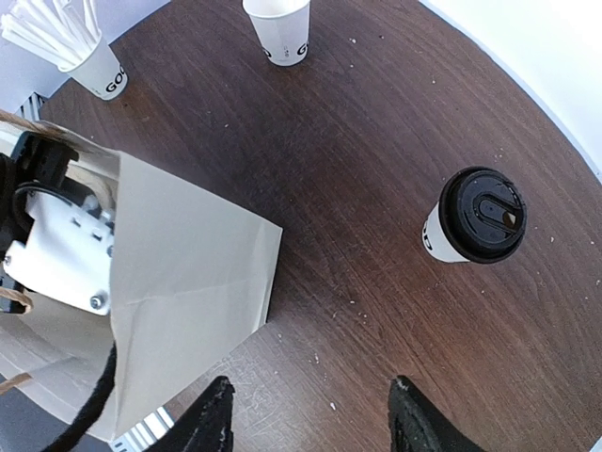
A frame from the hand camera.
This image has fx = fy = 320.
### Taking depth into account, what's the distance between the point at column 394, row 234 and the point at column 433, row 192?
Approx. 7.5 centimetres

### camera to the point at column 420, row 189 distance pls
Approx. 37.6 centimetres

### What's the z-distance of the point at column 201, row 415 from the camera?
Approx. 6.8 centimetres

